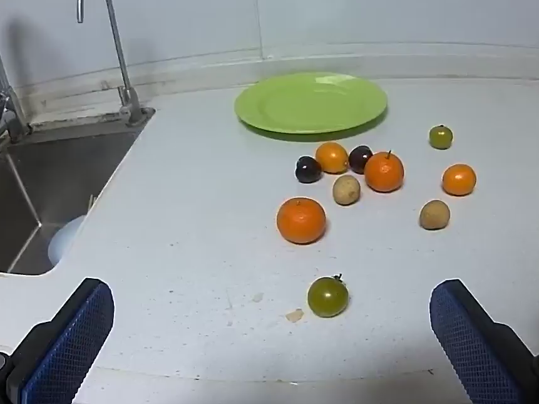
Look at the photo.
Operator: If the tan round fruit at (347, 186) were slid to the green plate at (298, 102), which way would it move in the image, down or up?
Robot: up
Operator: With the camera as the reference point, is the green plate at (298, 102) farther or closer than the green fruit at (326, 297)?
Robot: farther
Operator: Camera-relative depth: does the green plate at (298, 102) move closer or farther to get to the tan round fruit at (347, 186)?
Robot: closer
